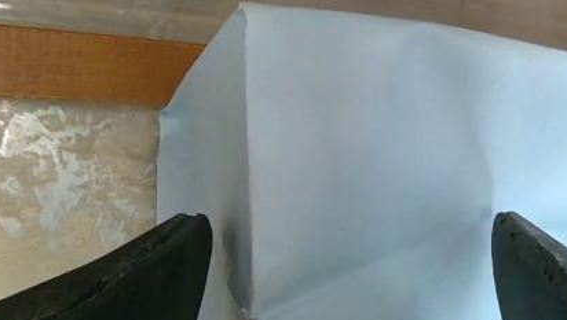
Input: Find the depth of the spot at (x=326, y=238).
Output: 13.3 cm
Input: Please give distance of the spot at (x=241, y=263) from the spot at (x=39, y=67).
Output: 10.3 cm
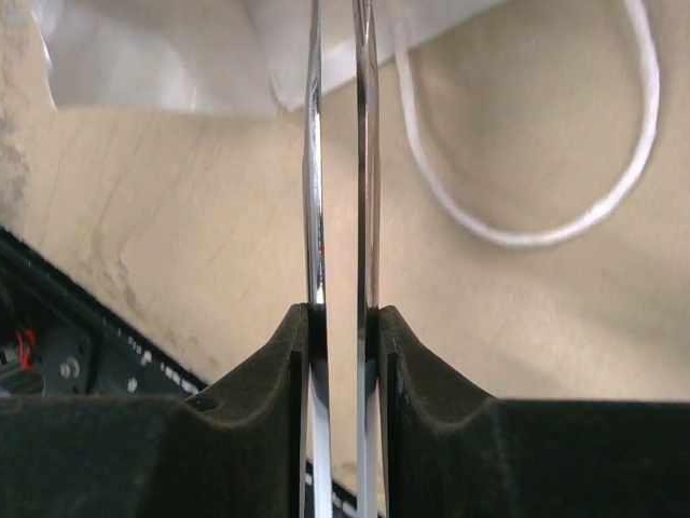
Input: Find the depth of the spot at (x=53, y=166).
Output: 30.4 cm
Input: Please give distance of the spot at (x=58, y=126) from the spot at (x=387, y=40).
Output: 22.2 cm
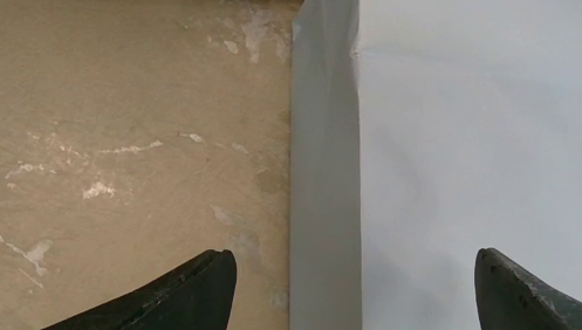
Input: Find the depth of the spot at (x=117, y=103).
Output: 26.4 cm
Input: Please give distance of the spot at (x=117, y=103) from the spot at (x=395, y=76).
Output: 14.7 cm
